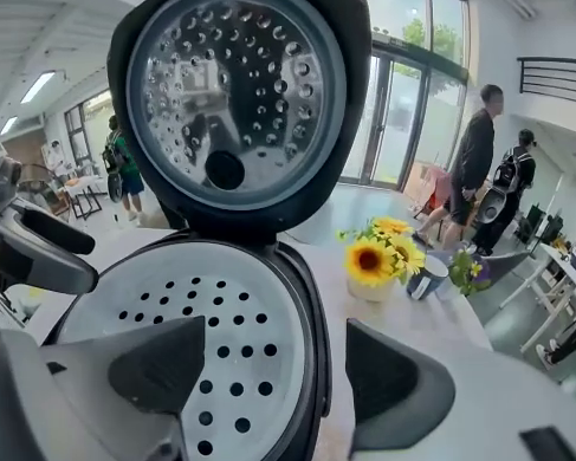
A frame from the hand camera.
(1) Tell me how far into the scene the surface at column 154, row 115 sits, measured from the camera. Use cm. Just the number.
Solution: 15.2
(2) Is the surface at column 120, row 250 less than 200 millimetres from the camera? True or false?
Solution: false
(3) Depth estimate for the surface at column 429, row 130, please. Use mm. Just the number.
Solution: 2632
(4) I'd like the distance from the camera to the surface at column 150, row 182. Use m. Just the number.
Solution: 0.192
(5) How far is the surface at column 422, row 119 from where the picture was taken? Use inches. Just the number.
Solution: 100.2
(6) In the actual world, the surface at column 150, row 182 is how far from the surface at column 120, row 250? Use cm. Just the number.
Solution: 45.3
